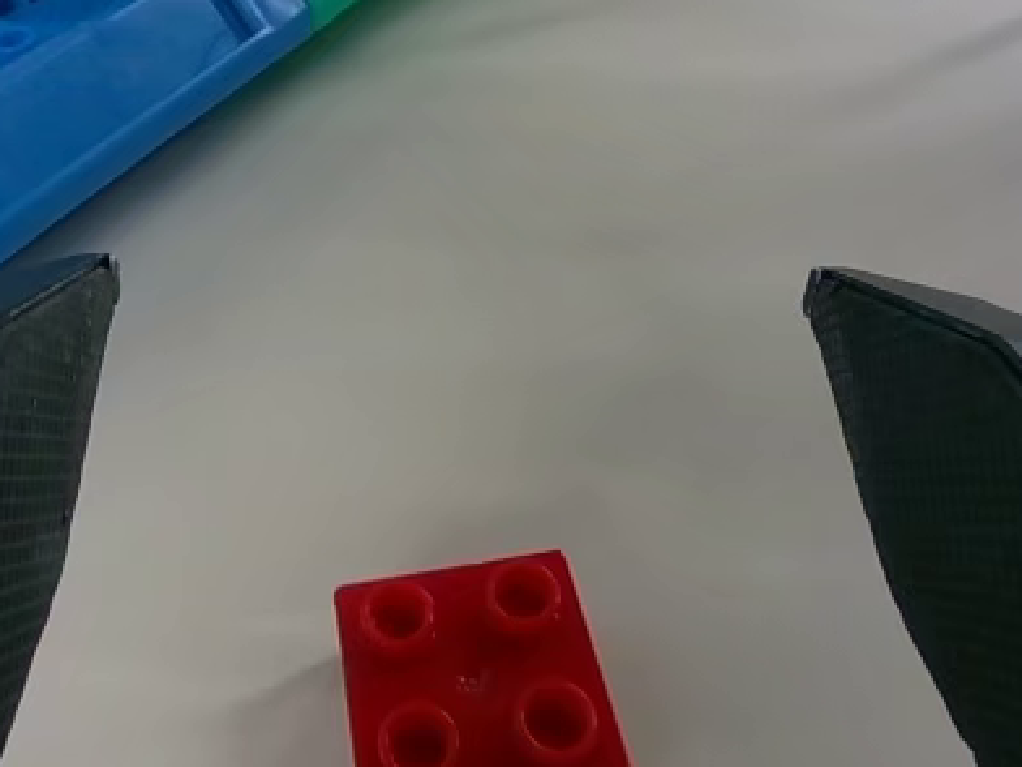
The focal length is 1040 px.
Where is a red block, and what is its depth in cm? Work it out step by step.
Location: (483, 697)
Edge pixels: (351, 734), (609, 697)
Apparent size = sqrt((609 - 351)^2 + (734 - 697)^2) = 261 px
Real size ≈ 3.0 cm
Distance from the camera = focal length * real size / apparent size = 1040 * 3.0 / 261 = 12.0 cm
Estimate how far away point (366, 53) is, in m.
0.27
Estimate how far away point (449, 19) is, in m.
0.28
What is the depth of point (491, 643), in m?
0.12
